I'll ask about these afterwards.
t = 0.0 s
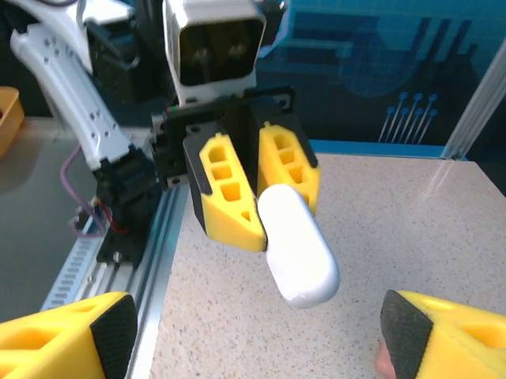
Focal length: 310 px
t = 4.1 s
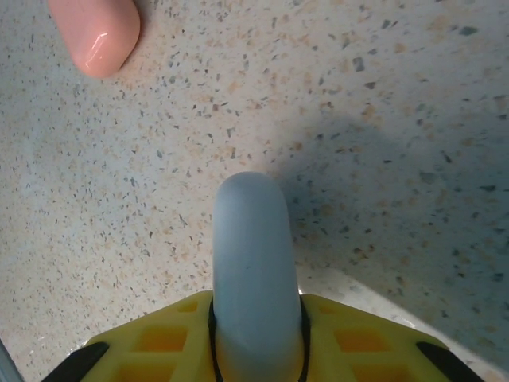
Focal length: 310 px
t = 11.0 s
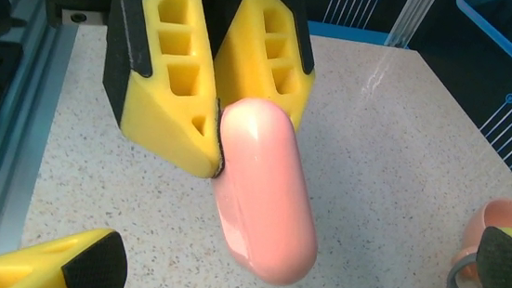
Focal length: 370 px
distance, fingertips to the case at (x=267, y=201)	1.9 centimetres
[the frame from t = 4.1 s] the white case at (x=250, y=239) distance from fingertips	3.0 centimetres
